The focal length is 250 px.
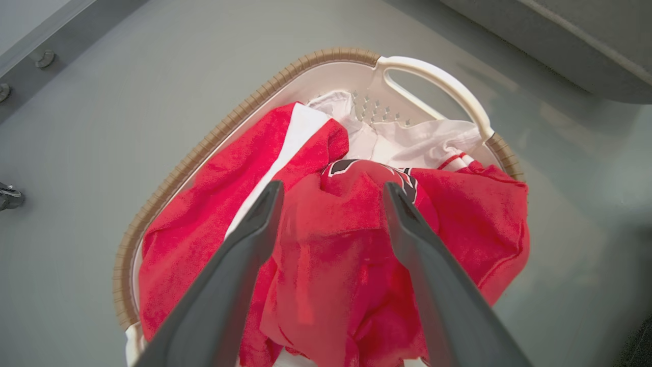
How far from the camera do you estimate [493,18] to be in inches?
13.80

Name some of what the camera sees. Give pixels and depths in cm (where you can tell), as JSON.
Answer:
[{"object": "basket", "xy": [214, 138], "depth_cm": 21.8}, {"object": "clothing", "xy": [203, 224]}]

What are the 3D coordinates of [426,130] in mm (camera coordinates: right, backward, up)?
(98, -244, 44)

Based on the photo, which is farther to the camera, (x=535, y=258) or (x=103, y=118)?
(x=103, y=118)

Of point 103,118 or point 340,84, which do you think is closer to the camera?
point 340,84

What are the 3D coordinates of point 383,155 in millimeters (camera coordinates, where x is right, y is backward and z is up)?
(62, -269, 22)

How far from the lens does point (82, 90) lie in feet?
1.23

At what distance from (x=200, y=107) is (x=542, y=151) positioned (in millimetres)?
509

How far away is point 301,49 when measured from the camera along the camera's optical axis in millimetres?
393

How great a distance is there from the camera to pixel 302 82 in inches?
9.68

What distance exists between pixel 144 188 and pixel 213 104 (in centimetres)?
15.3

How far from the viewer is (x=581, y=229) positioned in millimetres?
326

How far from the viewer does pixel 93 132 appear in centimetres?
35.6

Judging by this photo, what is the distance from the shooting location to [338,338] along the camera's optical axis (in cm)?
12.9

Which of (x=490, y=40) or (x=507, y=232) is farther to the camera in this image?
(x=490, y=40)

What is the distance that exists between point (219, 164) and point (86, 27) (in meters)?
0.45

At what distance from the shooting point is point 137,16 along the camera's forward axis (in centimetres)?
41.1

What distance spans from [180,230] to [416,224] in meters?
0.20
